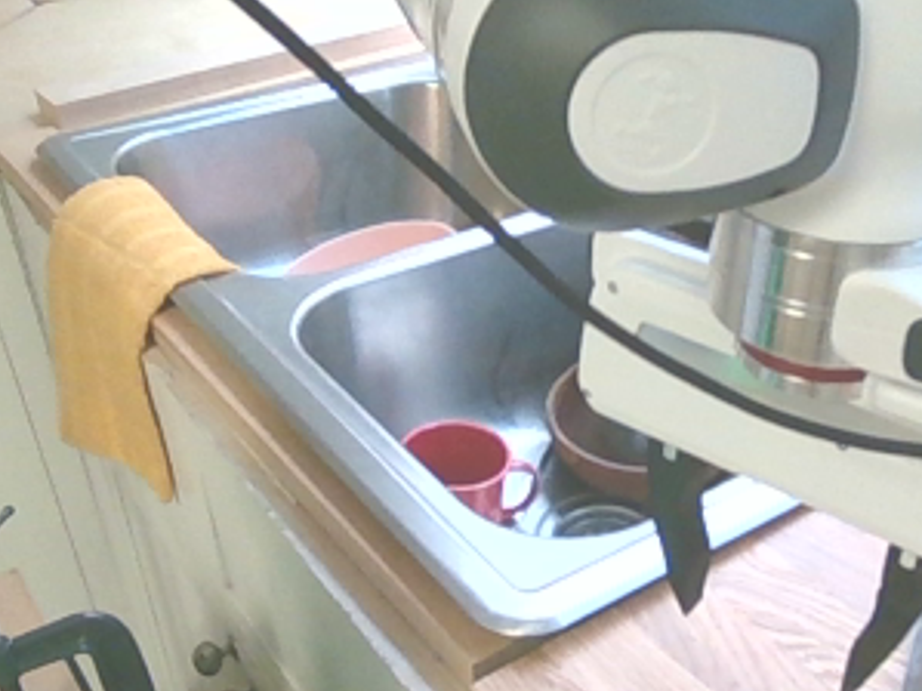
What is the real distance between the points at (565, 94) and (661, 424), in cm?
20.1
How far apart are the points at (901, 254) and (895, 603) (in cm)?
15.3
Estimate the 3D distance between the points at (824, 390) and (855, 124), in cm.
11.3
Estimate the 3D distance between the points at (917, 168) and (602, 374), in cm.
17.3
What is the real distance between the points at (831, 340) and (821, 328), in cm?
0.5
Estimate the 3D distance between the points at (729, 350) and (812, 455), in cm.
5.1
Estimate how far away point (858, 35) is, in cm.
33.5
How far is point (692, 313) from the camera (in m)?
0.462
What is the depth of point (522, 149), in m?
0.333
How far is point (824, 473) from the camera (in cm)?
45.8
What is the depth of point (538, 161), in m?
0.334
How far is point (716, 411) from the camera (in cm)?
47.7
